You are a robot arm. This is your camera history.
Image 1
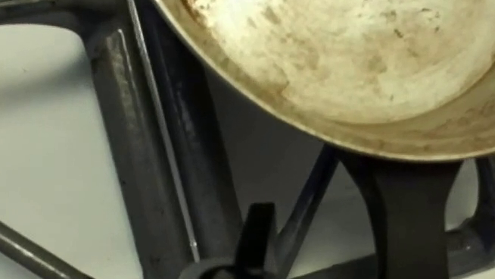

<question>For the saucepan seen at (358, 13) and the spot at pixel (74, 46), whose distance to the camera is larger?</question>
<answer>The spot at pixel (74, 46)</answer>
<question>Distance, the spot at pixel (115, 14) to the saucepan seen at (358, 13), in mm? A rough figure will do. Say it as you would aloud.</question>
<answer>Eighty-five millimetres</answer>
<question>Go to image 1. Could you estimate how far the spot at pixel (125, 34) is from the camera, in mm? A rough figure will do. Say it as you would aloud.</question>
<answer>Two hundred five millimetres</answer>
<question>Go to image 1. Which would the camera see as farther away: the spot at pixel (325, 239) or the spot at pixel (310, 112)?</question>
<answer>The spot at pixel (325, 239)</answer>
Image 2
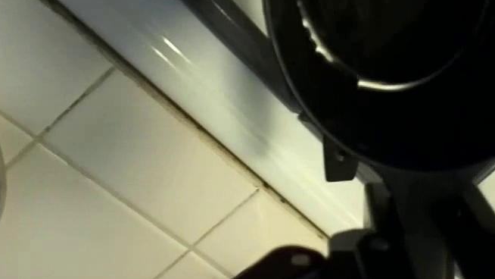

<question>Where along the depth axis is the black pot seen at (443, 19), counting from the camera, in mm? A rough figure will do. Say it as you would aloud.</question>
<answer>One hundred sixty-six millimetres</answer>
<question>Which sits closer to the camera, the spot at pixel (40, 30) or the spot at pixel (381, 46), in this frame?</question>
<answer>The spot at pixel (381, 46)</answer>
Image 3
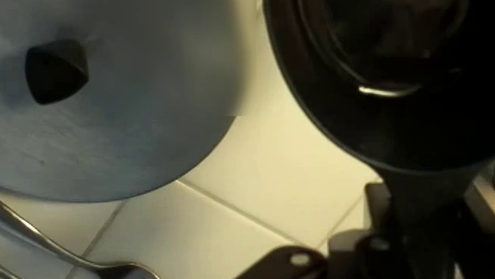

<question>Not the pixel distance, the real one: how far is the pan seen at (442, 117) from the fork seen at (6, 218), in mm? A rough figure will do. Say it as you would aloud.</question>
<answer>Two hundred thirty-three millimetres</answer>
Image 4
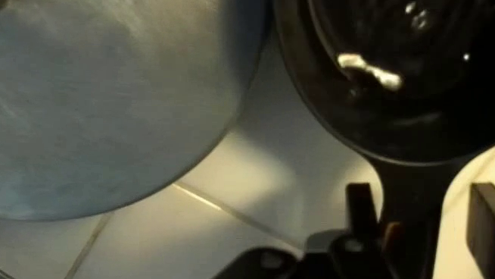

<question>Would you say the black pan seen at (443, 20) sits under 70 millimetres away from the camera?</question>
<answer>No</answer>
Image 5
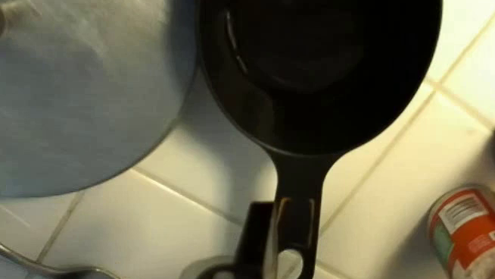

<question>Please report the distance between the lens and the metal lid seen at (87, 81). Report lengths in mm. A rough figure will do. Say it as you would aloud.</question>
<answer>Two hundred twenty-seven millimetres</answer>
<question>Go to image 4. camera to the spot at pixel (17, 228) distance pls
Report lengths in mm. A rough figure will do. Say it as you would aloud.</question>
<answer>Two hundred twenty-two millimetres</answer>
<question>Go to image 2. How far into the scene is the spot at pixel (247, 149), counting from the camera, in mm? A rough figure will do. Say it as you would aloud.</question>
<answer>Three hundred forty-three millimetres</answer>
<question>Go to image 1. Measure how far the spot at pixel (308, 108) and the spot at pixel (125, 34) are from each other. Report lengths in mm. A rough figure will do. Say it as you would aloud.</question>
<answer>Seventy-two millimetres</answer>
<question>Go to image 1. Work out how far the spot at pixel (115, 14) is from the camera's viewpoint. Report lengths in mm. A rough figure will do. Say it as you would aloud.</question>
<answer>Two hundred four millimetres</answer>
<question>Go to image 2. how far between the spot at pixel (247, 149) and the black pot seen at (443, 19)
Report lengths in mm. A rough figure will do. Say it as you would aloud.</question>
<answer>One hundred ninety-one millimetres</answer>
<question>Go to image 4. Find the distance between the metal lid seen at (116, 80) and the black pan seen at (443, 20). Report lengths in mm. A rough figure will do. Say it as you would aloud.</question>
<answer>One hundred millimetres</answer>
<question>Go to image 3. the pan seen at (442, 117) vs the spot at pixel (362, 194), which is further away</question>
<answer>The spot at pixel (362, 194)</answer>
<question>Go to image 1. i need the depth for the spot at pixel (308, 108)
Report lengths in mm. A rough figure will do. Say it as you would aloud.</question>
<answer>One hundred eighty-one millimetres</answer>
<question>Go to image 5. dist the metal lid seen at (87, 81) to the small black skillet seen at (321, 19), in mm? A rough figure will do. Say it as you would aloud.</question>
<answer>Ninety-eight millimetres</answer>
